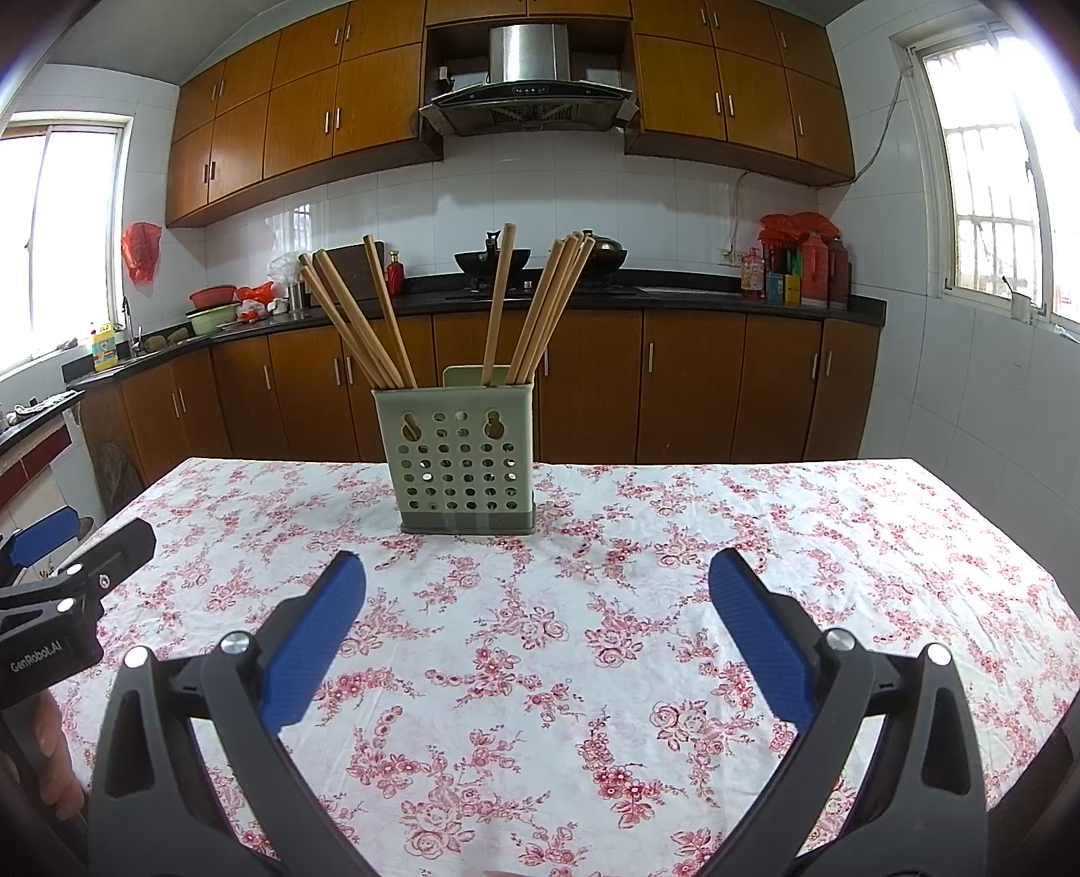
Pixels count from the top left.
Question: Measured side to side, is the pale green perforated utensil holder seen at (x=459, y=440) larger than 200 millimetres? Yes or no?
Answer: No.

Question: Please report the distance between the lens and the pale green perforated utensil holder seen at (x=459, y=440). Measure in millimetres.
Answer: Estimated at 333 millimetres.

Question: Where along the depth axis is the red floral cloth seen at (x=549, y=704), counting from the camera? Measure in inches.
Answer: It's 8.2 inches away.

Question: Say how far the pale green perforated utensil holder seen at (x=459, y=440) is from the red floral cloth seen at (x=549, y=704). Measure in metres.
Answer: They're about 0.211 metres apart.

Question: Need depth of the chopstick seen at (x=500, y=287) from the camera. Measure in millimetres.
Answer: 255 millimetres.

